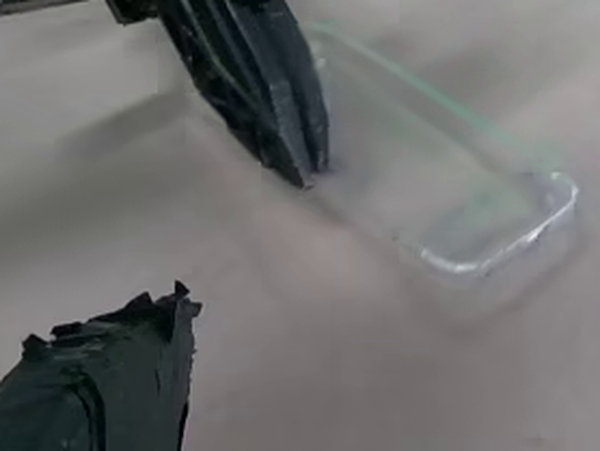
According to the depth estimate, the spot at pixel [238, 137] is 10.2 inches from the camera.
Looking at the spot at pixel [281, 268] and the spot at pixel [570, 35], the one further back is the spot at pixel [570, 35].
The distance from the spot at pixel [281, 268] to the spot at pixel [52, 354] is 6.1 inches.
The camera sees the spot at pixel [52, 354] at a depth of 3.1 inches.
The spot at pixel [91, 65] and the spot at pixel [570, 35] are 6.7 inches apart.
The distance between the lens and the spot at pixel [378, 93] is 11.0 inches.
